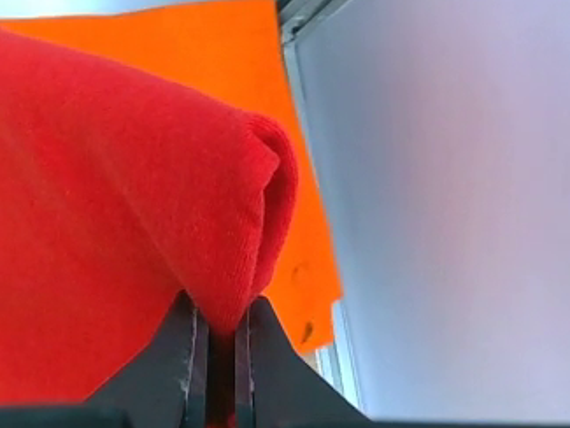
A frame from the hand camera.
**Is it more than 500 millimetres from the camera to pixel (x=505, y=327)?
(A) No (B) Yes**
A

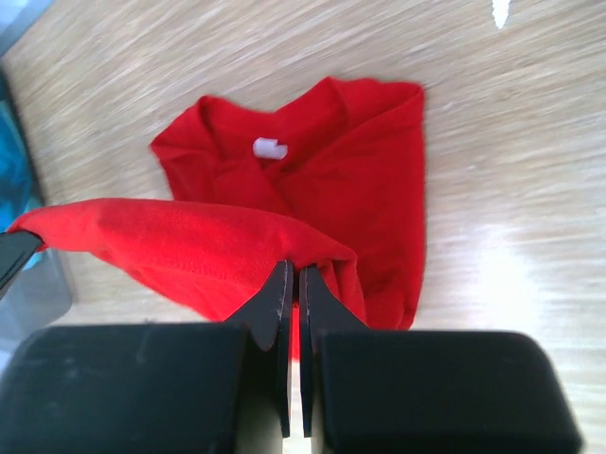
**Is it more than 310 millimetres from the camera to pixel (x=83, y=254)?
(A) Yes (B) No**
A

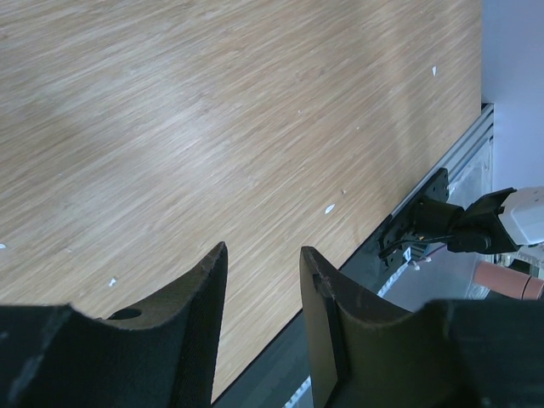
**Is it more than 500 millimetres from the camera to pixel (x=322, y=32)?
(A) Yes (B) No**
B

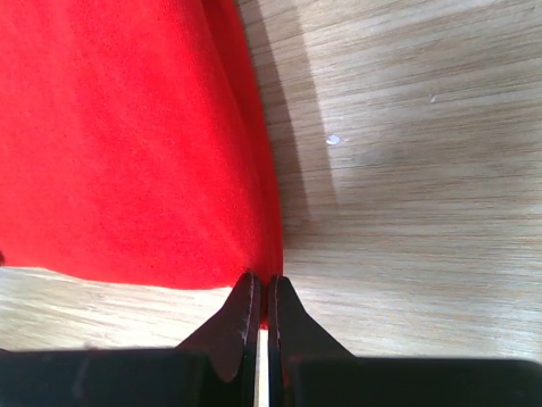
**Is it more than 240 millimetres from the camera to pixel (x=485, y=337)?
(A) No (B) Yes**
A

